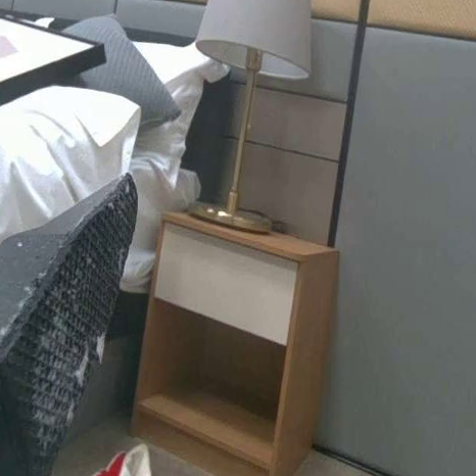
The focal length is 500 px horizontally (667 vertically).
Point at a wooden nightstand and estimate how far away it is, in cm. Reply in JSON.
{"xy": [239, 349], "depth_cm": 146.6}
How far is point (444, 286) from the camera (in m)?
1.308
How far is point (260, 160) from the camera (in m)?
1.507
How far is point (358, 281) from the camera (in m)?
1.389
